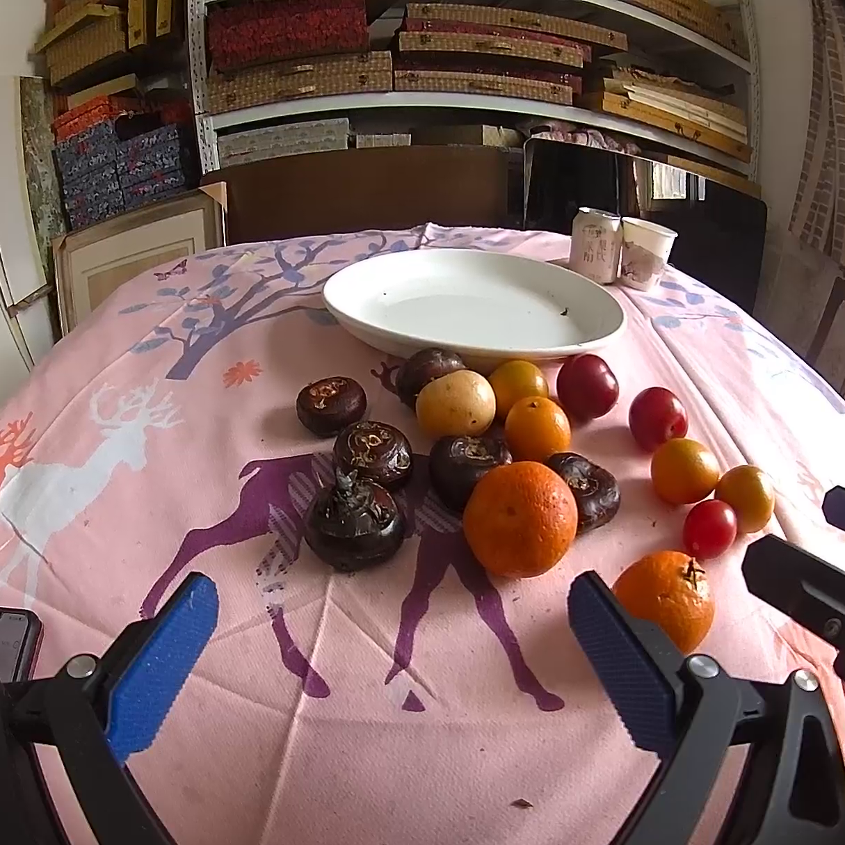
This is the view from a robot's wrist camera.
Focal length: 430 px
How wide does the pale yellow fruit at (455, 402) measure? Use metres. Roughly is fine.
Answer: 0.04
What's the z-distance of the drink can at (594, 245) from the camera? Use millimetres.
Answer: 421
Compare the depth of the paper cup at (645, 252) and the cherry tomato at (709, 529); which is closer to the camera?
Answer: cherry tomato
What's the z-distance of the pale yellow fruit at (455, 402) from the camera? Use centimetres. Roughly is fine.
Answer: 21
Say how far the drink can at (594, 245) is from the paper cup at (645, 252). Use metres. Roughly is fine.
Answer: 0.07
